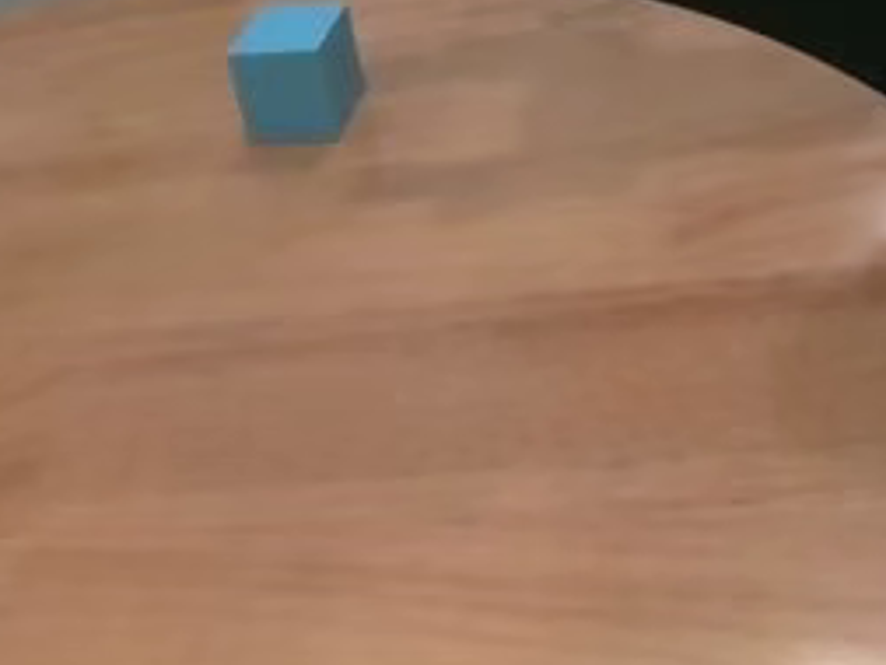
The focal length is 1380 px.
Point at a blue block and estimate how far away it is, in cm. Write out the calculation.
Location: (295, 64)
Edge pixels: (295, 5), (295, 141)
Size in the image = 141 - 5 = 136 px
Real size: about 4.0 cm
Depth = focal length * real size / size in the image = 1380 * 4.0 / 136 = 40.6 cm
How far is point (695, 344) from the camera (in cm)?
31.2
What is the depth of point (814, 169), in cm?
34.9
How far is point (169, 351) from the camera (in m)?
0.357
